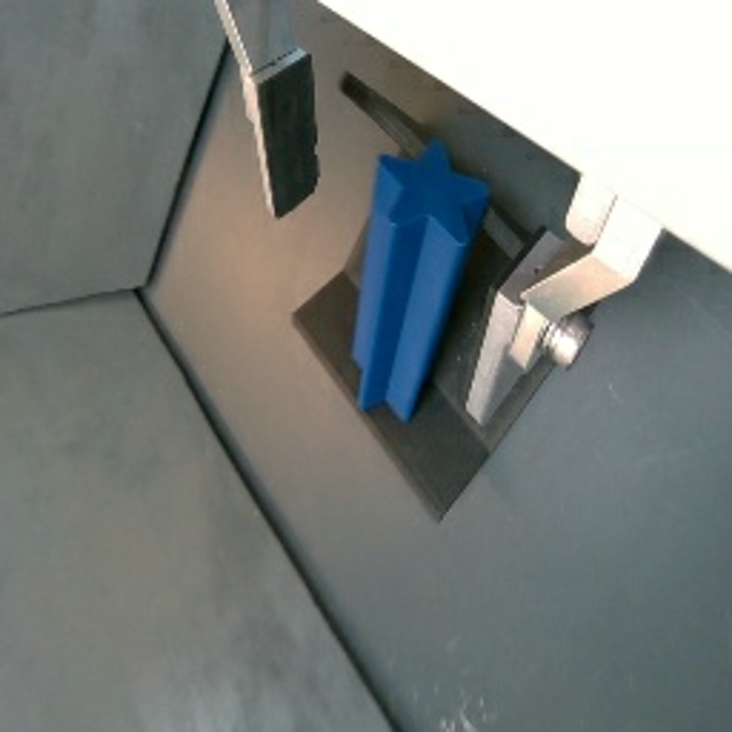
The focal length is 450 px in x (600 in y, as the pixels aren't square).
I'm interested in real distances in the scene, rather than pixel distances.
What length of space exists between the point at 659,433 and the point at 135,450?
343mm

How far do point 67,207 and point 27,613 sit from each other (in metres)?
0.229

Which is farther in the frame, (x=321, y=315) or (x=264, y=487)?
(x=264, y=487)

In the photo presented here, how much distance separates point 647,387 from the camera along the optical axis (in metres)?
0.203

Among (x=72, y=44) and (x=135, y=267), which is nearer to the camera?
(x=72, y=44)

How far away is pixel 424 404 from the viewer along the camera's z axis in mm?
246

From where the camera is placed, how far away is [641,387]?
0.204 metres

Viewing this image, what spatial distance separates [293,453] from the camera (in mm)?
321

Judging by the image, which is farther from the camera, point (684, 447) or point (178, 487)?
point (178, 487)

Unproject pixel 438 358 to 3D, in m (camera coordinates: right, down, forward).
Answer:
(0.045, -0.003, 0.249)

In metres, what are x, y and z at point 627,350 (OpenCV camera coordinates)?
(0.126, -0.005, 0.206)

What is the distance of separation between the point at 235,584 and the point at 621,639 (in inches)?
9.29

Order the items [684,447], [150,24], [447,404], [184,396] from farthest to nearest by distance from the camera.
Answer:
[184,396] → [150,24] → [447,404] → [684,447]

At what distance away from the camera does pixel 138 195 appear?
13.88 inches

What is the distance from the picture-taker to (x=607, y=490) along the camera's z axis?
21.6 centimetres

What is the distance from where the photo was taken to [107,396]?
0.360m

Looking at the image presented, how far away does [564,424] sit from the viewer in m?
0.224

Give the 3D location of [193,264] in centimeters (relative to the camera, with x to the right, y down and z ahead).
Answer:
(-13.3, -6.1, 35.9)

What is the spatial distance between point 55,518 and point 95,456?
0.042 meters

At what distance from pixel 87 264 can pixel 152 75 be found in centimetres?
13.6

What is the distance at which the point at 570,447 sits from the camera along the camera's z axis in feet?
0.731

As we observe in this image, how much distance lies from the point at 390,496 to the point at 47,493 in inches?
10.29

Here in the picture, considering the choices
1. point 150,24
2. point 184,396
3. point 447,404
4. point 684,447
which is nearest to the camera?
point 684,447
